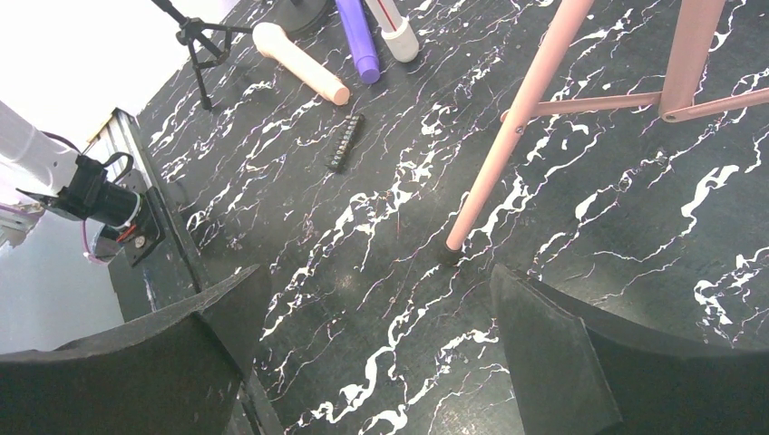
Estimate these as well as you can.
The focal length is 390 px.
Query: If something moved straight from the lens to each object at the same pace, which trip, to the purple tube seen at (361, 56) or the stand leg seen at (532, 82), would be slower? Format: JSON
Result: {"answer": "the purple tube"}
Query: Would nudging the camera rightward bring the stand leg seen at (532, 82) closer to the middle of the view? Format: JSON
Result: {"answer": "yes"}
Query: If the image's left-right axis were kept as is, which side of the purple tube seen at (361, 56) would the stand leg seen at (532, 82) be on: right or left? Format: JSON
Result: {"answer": "right"}
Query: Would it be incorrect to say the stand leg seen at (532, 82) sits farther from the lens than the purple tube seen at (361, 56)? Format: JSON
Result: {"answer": "yes"}
